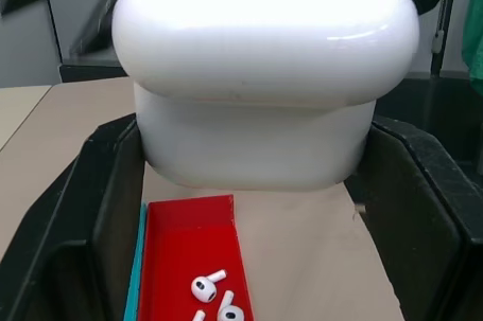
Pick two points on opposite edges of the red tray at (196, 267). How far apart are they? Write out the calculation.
Physical size ≈ 7.6 cm
Endpoints: (142, 265), (244, 270)
Apparent size = √((244 - 142)² + (270 - 265)²) = 102 px
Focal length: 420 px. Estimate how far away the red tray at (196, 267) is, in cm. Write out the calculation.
Distance from the camera = focal length × physical size / apparent size = 420 × 7.6 / 102 = 31.3 cm
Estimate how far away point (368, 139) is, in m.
0.091
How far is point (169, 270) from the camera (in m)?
0.321
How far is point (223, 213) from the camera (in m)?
0.356
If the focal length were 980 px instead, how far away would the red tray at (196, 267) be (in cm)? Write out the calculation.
Distance from the camera = focal length × physical size / apparent size = 980 × 7.6 / 102 = 73.0 cm
